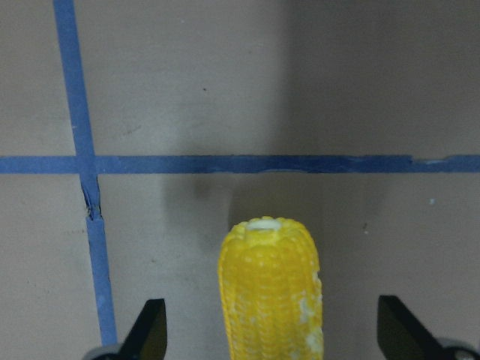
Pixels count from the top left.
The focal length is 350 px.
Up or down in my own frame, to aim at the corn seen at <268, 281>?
Up.
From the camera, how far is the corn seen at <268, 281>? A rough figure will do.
I'd estimate 6 inches.
